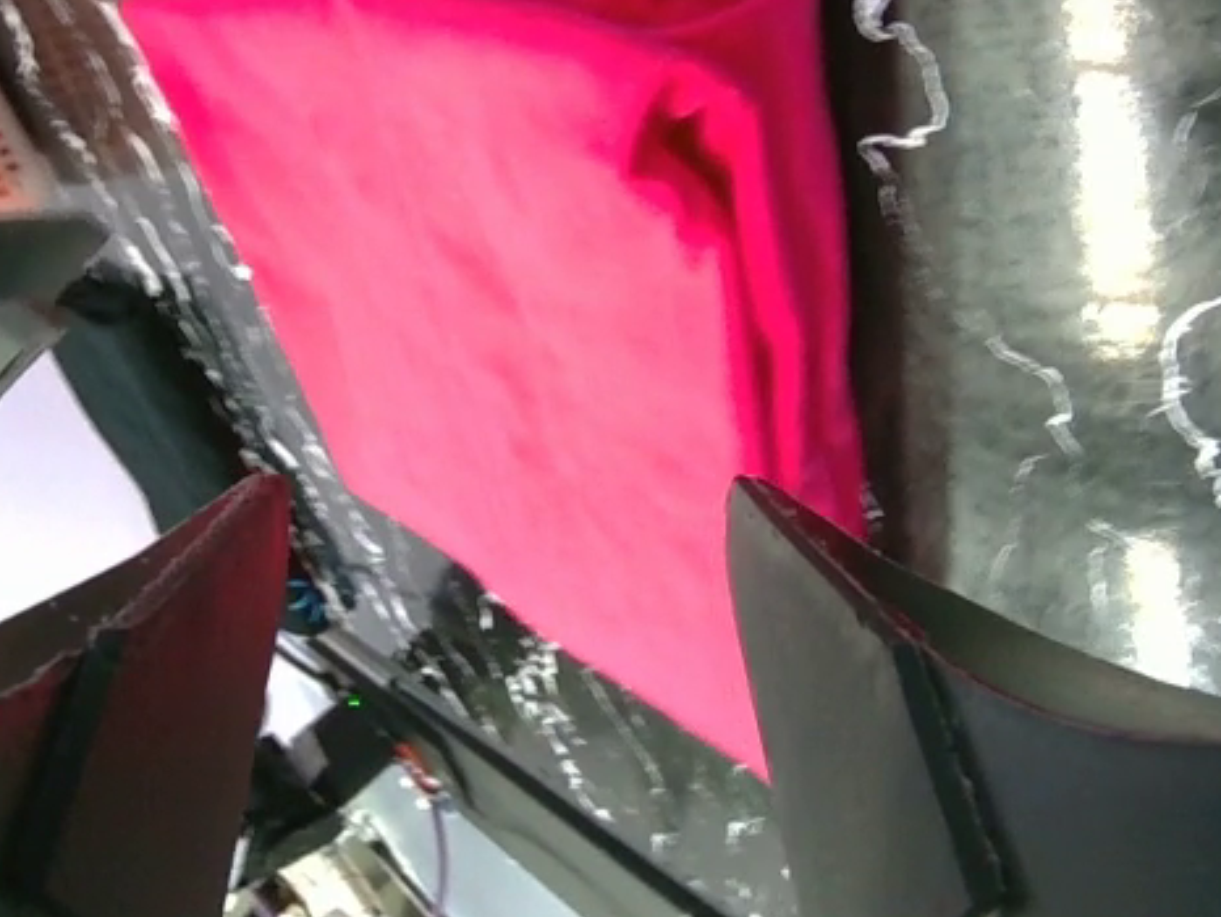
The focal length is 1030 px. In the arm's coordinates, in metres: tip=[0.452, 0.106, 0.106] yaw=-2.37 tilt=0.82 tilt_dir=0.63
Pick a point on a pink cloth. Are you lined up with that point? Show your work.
Pink cloth: pixel (533, 205)
Going straight down, the gripper lands at: (803, 271)
Offset right in the image: about -0.062 m
Offset up in the image: about -0.012 m (measured parallel to the ground, though from here the point appears above the landing spot)
Image right, in the arm's axes = (cos(yaw), sin(yaw)) = (cos(-2.37), sin(-2.37)) = (-0.717, -0.697)
Image up, in the arm's axes = (-sin(yaw), cos(yaw)) = (0.697, -0.717)
Move = offset right * image right + offset up * image up = -0.062 * (-0.717, -0.697) + (-0.012) * (0.697, -0.717) = (0.036, 0.052) m
New position = tip + move = (0.452, 0.106) + (0.036, 0.052) = (0.488, 0.158) m
Length of the move = sqrt(0.036^2 + 0.052^2) = 0.063 m
Lined up (within 0.02 m)? 0.063 >= 0.02, so no
